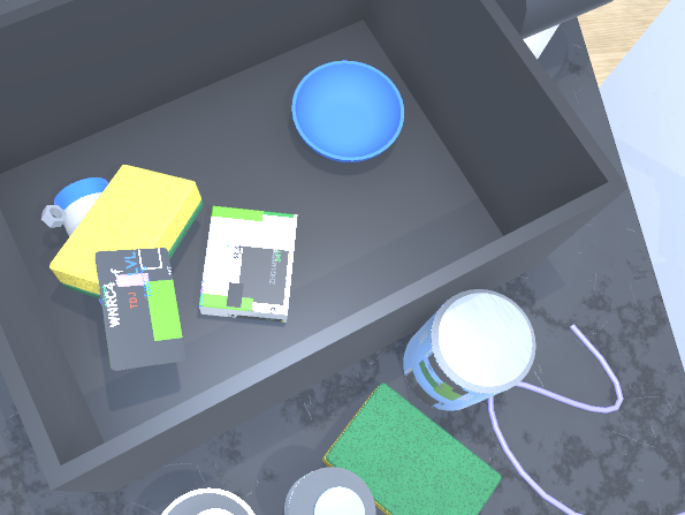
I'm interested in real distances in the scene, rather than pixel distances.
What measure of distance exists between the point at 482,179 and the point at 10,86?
0.390 m

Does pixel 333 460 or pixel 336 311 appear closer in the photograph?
pixel 333 460

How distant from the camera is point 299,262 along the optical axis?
24.01 inches

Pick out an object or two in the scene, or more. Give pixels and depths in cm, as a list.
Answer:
- card [139,308]: 49.8 cm
- bowl [348,111]: 65.8 cm
- sponge [415,470]: 53.3 cm

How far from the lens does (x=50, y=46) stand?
503 mm

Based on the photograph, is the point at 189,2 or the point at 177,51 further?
the point at 177,51

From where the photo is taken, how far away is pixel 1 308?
42.4 cm

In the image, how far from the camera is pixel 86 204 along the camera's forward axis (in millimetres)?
556

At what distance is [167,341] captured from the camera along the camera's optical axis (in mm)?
502

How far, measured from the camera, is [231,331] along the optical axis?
0.584 metres

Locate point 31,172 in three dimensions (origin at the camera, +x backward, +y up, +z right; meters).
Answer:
(-0.609, 0.075, -0.273)

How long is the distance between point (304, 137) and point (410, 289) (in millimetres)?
230

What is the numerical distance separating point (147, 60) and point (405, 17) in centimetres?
22.4

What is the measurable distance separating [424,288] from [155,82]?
1.055ft

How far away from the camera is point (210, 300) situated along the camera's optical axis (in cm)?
56.2

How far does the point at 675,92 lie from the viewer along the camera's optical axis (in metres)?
0.970

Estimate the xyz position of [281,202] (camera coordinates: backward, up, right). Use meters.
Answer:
(-0.626, 0.049, -0.054)

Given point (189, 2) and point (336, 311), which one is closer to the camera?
point (189, 2)
